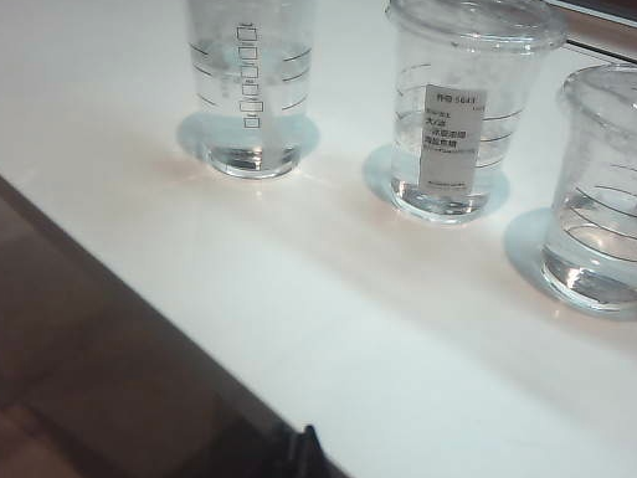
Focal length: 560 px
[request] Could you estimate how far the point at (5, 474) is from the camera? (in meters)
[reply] ~0.966 m
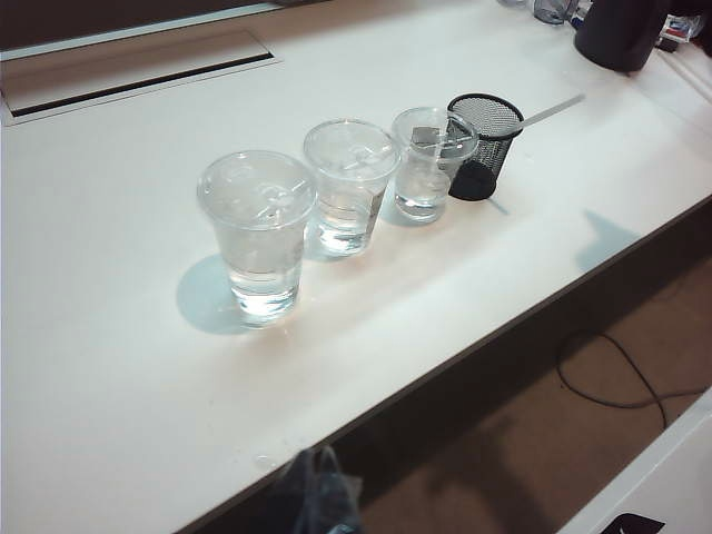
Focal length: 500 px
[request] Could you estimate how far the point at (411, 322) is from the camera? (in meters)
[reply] ~0.522 m
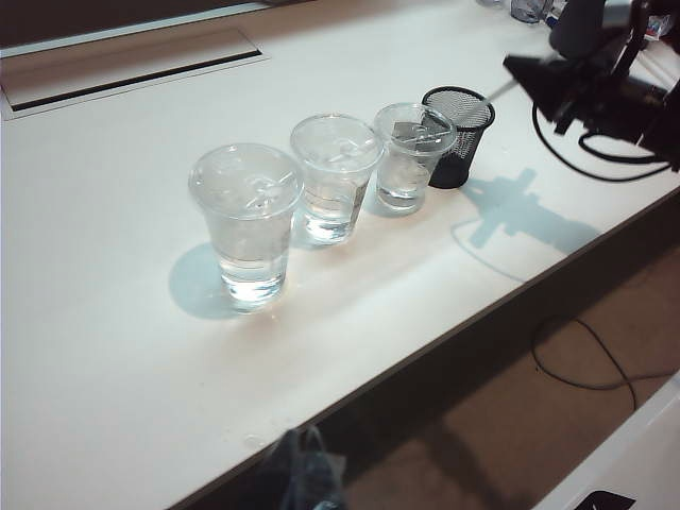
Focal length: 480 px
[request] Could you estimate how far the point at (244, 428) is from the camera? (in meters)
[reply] ~0.424 m
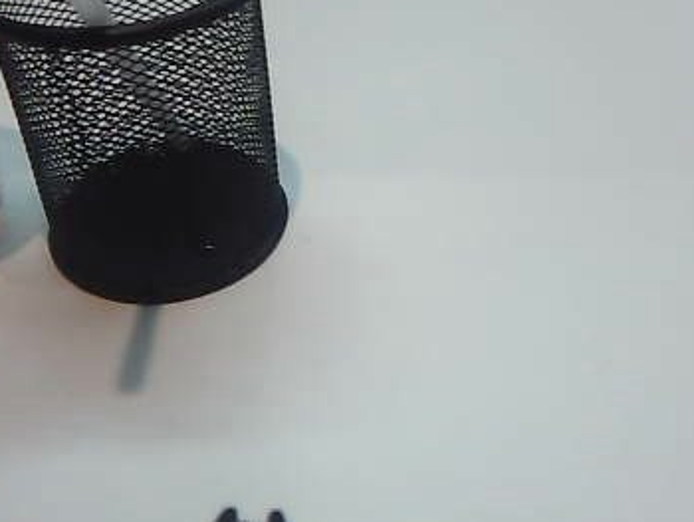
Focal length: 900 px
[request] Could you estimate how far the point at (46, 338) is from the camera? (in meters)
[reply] ~0.283 m
